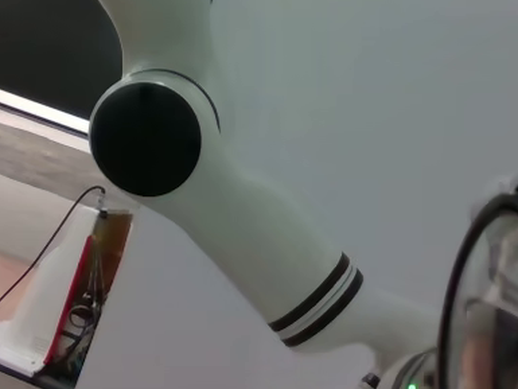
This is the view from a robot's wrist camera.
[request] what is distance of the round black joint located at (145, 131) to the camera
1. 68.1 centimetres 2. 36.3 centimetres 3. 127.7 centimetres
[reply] 2
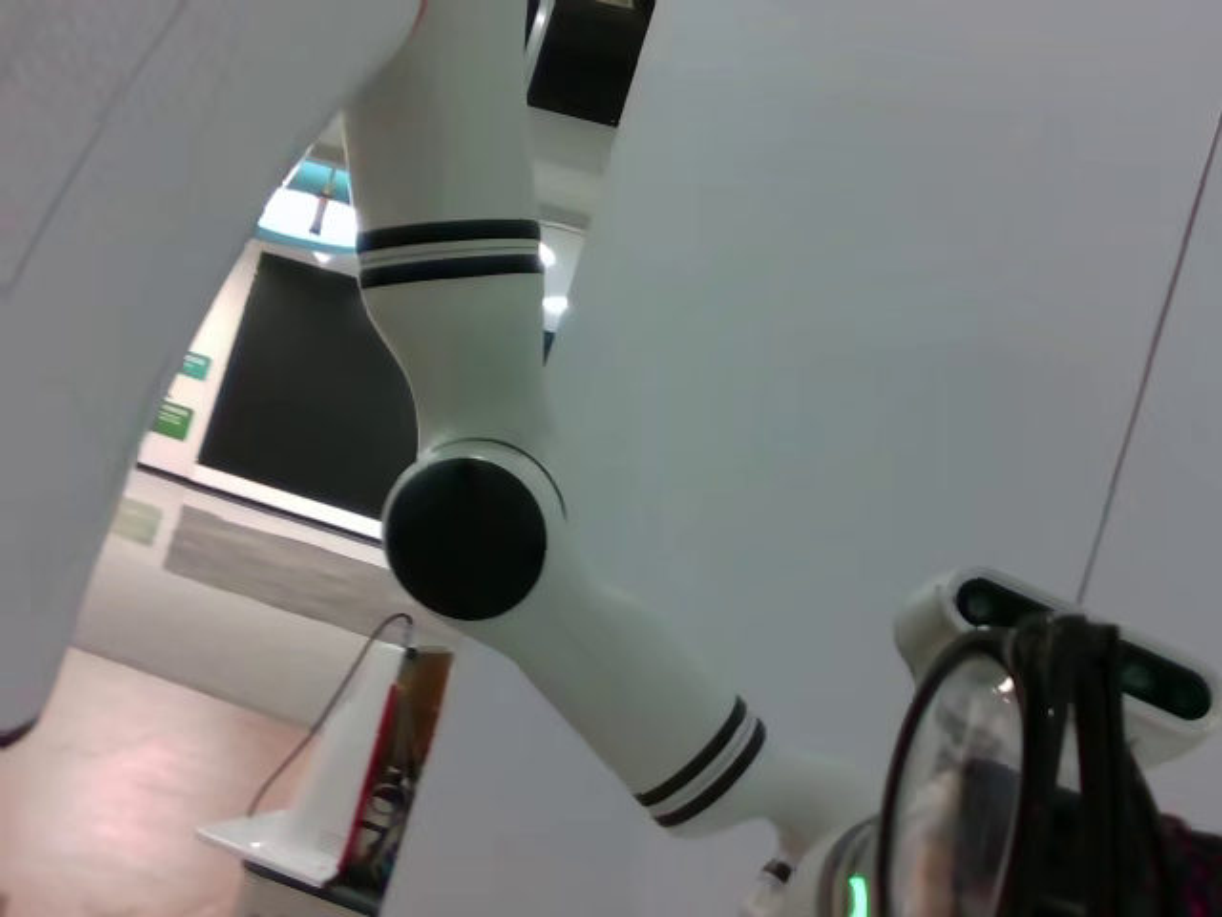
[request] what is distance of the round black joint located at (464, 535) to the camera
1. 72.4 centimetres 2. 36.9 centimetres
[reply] 2
